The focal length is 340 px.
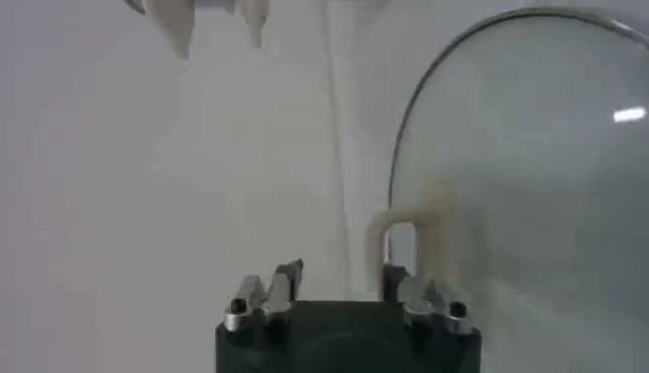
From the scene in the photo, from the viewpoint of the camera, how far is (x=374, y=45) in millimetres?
369

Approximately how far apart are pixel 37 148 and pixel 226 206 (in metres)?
0.300

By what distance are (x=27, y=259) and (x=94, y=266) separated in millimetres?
97

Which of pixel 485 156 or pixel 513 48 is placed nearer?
pixel 513 48

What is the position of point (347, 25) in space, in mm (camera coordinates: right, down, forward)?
(34, -217, 450)

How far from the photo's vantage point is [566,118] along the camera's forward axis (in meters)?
0.150

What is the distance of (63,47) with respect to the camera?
0.508 m

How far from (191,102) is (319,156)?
23.0cm

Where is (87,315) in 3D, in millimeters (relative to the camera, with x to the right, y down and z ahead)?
(-387, 213, 547)

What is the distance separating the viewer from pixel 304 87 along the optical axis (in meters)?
0.571

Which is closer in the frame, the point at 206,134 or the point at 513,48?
the point at 513,48

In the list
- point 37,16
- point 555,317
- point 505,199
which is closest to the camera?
point 555,317

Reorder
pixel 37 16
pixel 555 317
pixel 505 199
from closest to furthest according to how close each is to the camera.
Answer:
pixel 555 317 < pixel 505 199 < pixel 37 16

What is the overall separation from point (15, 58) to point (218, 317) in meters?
0.511

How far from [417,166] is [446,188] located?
0.048 m

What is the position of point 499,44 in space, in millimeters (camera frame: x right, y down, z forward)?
(98, -79, 184)

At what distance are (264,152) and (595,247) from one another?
1.592 feet

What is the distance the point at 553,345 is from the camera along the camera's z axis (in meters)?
0.173

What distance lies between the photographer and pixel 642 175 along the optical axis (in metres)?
0.123

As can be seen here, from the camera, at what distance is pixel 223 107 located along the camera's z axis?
0.553 meters

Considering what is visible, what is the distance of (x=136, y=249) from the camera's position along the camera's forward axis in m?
0.550

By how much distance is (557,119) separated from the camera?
155 millimetres

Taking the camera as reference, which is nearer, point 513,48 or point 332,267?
point 513,48
